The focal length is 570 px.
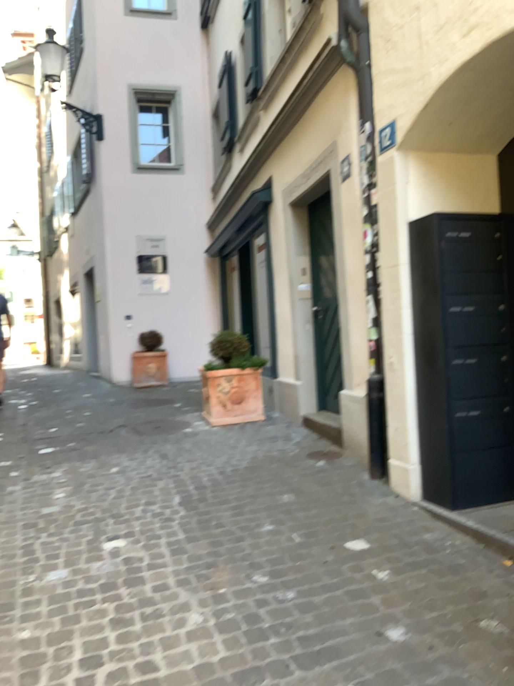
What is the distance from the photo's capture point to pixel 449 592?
247 centimetres

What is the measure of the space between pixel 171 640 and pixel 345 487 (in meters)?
1.82

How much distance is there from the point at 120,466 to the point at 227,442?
3.13 feet

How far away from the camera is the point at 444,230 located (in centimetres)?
339

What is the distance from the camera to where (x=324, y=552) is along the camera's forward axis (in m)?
2.88

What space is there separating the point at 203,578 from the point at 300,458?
187cm

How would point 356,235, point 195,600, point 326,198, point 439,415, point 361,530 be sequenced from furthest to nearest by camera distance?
point 326,198, point 356,235, point 439,415, point 361,530, point 195,600

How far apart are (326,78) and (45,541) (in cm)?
378

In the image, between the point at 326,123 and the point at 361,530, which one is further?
the point at 326,123

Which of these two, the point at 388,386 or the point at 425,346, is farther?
the point at 388,386

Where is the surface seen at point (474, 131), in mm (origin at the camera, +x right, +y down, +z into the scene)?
(1264, -1227, 3363)

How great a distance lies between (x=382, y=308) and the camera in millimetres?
3764

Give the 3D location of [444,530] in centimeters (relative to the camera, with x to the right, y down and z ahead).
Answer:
(100, 102, 310)

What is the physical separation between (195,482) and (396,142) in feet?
8.46

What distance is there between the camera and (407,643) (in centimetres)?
213

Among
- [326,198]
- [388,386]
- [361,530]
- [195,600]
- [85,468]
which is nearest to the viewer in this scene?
[195,600]

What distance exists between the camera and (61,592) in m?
2.59

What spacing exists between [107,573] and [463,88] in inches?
120

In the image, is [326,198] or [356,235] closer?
[356,235]

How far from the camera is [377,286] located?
380cm

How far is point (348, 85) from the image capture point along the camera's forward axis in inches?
160

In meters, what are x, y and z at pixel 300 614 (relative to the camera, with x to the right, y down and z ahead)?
(0.17, 1.11, 2.34)

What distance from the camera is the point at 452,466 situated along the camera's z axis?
3285 millimetres
